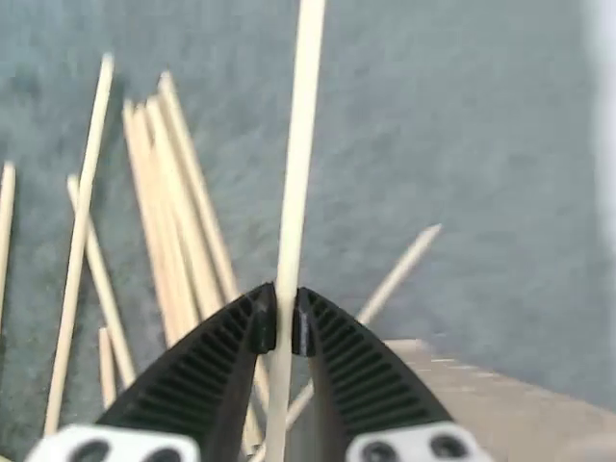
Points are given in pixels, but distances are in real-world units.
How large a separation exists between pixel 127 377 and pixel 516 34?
1.282ft

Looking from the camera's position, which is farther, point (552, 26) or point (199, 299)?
point (552, 26)

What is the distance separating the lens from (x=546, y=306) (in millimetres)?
373

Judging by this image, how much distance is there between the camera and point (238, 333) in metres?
0.112

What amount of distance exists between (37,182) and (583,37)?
0.427m

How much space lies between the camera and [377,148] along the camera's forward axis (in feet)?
0.996

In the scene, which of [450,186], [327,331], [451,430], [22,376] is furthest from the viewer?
[450,186]

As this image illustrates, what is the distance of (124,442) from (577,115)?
43.0 cm

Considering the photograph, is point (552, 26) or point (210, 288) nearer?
point (210, 288)

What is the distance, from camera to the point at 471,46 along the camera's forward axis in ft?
1.129

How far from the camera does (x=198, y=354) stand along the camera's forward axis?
10.1 cm

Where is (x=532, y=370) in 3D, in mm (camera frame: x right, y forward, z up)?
(190, 365, -118)

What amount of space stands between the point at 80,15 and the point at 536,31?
1.154 ft

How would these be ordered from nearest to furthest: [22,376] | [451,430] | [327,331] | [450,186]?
[451,430], [327,331], [22,376], [450,186]

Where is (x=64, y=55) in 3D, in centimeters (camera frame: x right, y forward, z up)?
(-13.2, 24.3, 9.5)

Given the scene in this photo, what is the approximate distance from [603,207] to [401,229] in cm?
20.0

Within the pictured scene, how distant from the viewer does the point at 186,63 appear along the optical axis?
0.261 meters

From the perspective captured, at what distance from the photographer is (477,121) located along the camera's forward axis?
0.346 m

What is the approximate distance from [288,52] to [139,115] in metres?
0.103

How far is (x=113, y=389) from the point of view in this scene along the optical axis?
0.233 meters

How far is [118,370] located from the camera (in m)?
0.237

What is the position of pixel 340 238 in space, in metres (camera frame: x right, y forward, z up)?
(0.024, 0.291, -0.007)

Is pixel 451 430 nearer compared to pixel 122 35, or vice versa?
pixel 451 430
